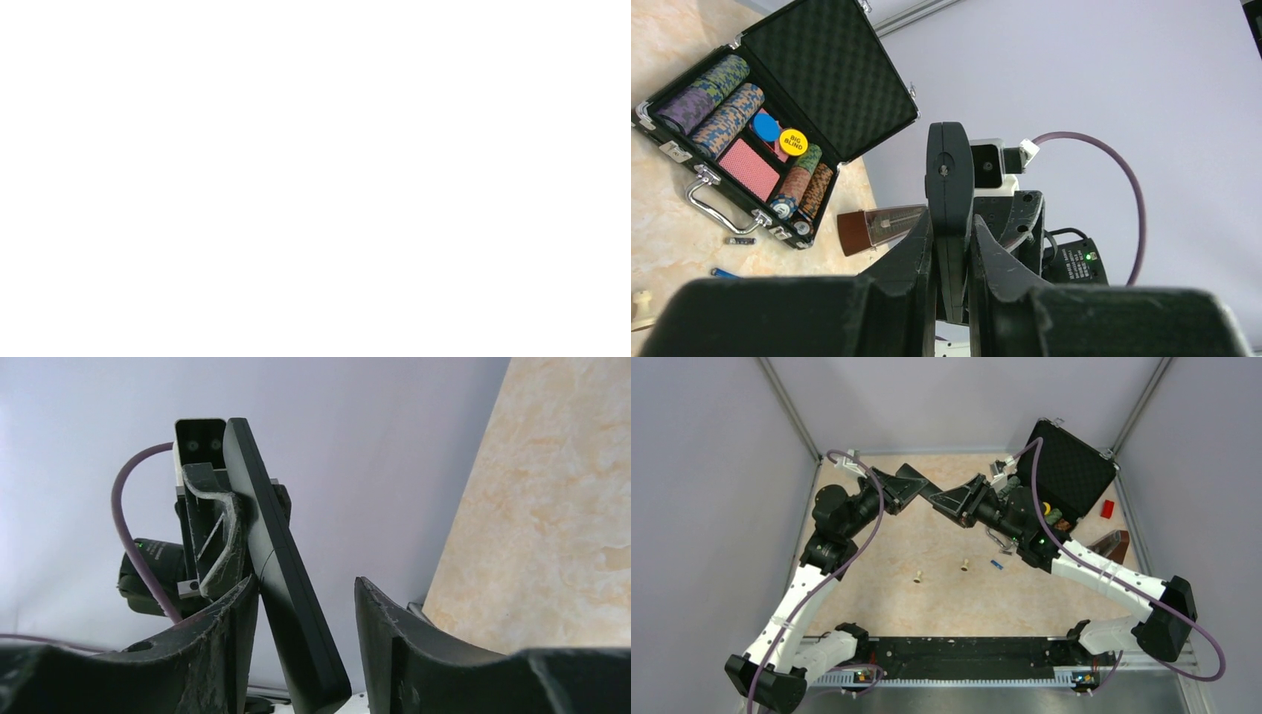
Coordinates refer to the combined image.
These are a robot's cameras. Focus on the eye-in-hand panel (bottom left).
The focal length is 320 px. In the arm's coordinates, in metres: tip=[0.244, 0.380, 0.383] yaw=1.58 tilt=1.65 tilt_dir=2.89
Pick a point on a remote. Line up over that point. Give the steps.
Remote: pixel (260, 506)
Going straight down, the gripper lands at: (307, 582)
Error right in the image ≈ 0.029 m, ignoring height (the point only appears left of the landing spot because of the viewpoint)
Error up in the image ≈ 0.007 m
Image right, in the arm's axes = (cos(yaw), sin(yaw)) = (cos(1.58), sin(1.58)) = (-0.009, 1.000)
Image up, in the arm's axes = (-sin(yaw), cos(yaw)) = (-1.000, -0.009)
Move = error right · image right + error up · image up = 0.029 · (-0.009, 1.000) + 0.007 · (-1.000, -0.009) = (-0.007, 0.029) m
New position = tip + move = (0.244, 0.380) + (-0.007, 0.029) = (0.237, 0.409) m
Distance to move = √((-0.007)² + 0.029²) = 0.030 m
Lined up to begin with (within 0.02 m)? 0.030 ≥ 0.02, so no
